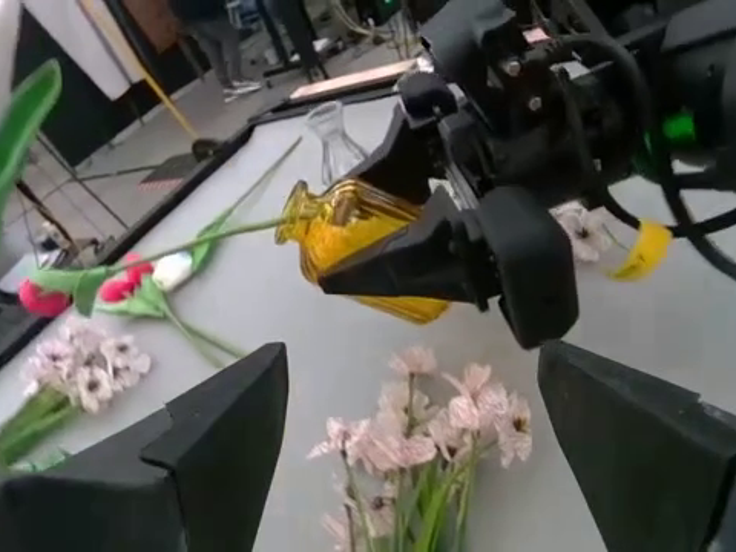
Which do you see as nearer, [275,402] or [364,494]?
[275,402]

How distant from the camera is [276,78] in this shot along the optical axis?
15.111 ft

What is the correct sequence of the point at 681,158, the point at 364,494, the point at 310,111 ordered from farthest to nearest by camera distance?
the point at 310,111, the point at 364,494, the point at 681,158

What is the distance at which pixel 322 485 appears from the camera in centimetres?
28.5

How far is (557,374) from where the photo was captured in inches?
3.84

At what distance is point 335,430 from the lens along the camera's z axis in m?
0.239

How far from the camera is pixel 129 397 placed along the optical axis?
417 millimetres

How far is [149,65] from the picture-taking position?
210.95 inches

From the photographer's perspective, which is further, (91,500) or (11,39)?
(11,39)

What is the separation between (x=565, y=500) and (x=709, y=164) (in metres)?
0.158

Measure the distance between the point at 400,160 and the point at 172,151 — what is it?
4304 millimetres

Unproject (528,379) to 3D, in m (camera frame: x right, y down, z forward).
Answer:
(0.093, 0.060, 0.289)

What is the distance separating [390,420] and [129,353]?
28.6cm

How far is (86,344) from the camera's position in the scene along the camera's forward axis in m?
0.449

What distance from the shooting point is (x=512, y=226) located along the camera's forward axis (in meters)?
0.179

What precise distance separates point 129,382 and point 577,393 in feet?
1.374

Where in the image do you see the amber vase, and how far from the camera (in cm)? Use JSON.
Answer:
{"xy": [358, 243], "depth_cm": 24.2}

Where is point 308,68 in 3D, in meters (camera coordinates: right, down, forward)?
(-0.445, -1.561, 3.733)
